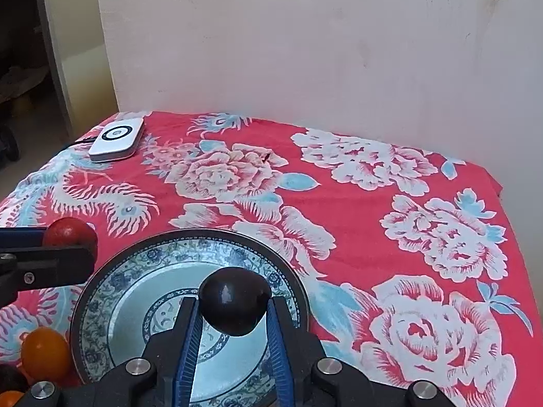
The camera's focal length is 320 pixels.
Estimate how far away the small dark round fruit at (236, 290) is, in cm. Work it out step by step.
Physical size ≈ 2.6 cm
Endpoints: (217, 330), (247, 269)
Size in the image = √((247 - 217)² + (330 - 269)²) = 68 px
Depth = focal length × physical size / size in the image = 320 × 2.6 / 68 = 12.2 cm
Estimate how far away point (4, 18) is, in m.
2.059
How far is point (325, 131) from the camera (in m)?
0.385
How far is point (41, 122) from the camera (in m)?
1.914
